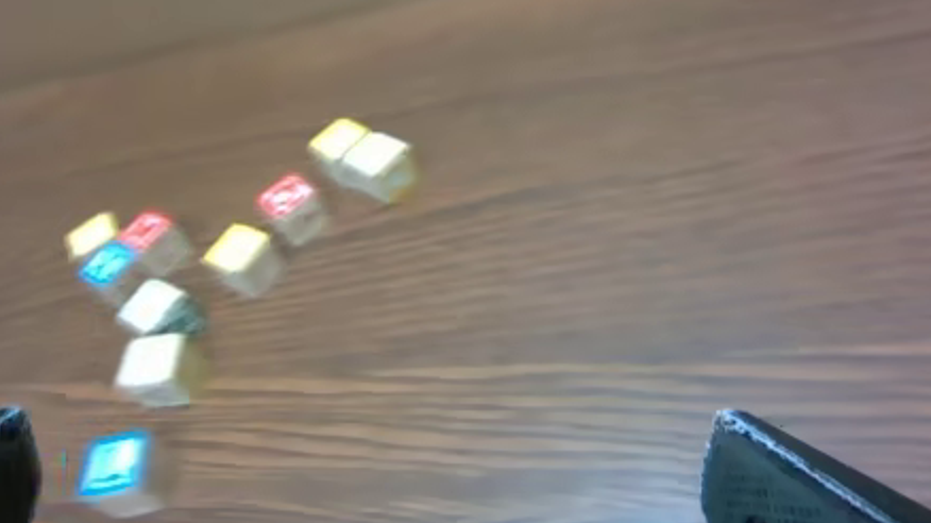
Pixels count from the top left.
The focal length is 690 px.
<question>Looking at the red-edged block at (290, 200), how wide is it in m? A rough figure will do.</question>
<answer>0.04 m</answer>
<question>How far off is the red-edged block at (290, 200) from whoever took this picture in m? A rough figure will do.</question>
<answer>0.44 m</answer>
